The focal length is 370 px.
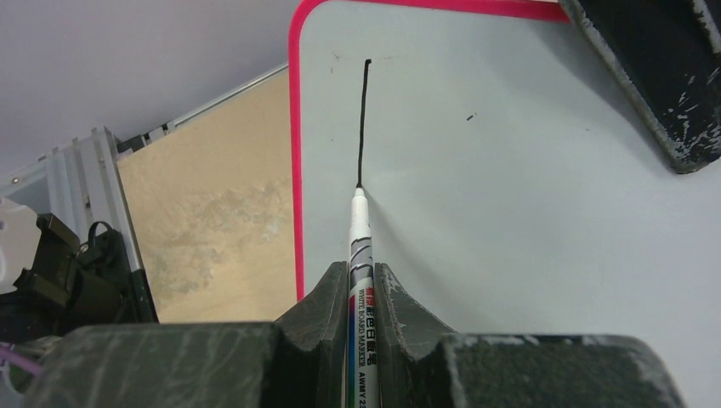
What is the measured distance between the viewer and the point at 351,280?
0.130 meters

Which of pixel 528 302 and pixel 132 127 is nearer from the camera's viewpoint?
pixel 528 302

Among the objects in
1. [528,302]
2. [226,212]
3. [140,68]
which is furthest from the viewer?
[140,68]

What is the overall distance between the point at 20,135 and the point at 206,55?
26.7 cm

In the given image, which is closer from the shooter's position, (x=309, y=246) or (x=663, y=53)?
(x=663, y=53)

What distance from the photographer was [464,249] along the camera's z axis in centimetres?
16.8

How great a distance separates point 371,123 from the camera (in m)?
0.167

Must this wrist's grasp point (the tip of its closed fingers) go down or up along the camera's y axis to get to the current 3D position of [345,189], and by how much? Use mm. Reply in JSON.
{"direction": "up", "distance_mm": 36}

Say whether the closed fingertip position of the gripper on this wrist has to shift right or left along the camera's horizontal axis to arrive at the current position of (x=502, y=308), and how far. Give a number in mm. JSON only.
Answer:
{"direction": "right", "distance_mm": 65}

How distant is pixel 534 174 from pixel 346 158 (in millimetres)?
83

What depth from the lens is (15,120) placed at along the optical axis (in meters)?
0.476

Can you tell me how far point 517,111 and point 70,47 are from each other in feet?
1.784

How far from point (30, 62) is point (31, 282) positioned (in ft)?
1.081

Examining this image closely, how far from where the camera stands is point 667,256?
138 millimetres

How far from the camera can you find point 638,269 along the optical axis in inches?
5.65

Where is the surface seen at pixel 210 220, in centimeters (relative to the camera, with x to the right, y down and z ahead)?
(-18.6, 1.3, 43.7)

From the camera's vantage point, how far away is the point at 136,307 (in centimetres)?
38.8

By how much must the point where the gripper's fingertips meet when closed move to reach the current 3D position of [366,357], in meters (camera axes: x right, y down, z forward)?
(0.001, 0.018, -0.040)

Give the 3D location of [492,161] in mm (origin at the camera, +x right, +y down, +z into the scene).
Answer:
(52, -20, 154)

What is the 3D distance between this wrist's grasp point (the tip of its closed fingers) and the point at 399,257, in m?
0.039

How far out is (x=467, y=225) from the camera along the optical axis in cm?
16.4

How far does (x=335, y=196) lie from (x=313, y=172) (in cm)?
1.6

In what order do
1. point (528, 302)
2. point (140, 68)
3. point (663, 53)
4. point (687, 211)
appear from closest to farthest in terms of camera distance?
point (663, 53)
point (687, 211)
point (528, 302)
point (140, 68)

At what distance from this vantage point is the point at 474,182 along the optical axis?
15.7cm

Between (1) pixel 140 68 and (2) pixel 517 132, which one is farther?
(1) pixel 140 68

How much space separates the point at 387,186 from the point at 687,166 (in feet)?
0.364

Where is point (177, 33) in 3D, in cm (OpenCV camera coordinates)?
(-25.8, -23.8, 49.5)
